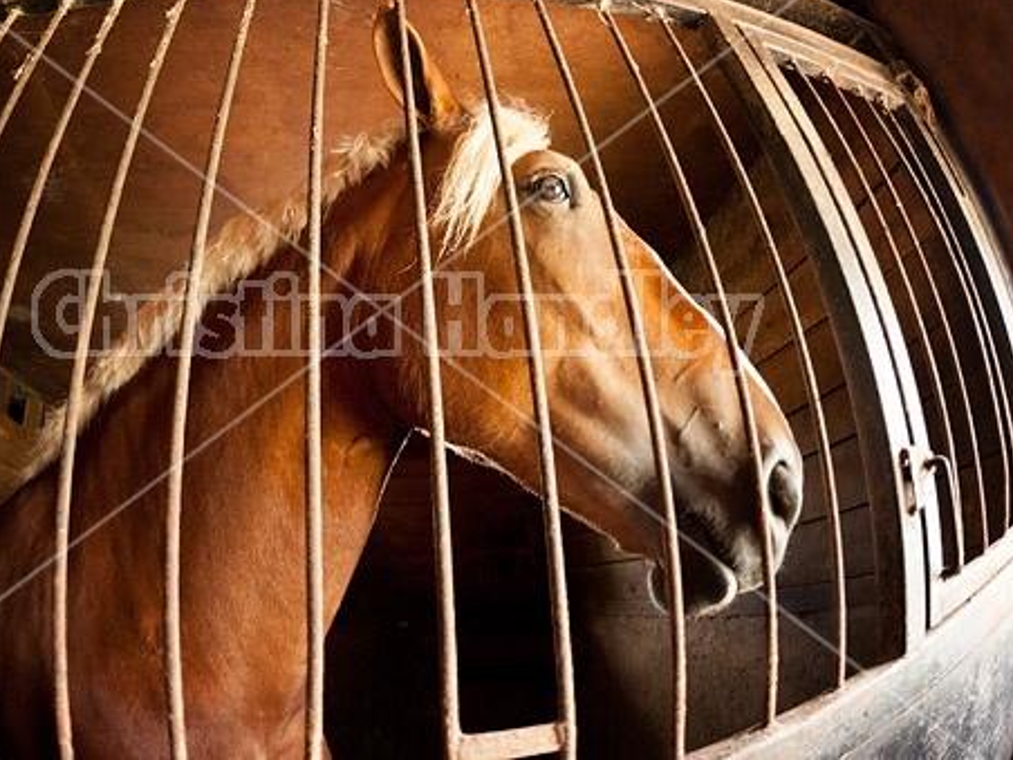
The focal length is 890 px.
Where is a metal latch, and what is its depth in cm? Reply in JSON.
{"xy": [917, 485], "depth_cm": 109.2}
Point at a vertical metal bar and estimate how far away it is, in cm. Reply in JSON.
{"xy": [729, 350], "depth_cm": 112.4}
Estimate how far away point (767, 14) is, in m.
1.42
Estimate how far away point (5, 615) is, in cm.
129.7
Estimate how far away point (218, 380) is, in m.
1.31
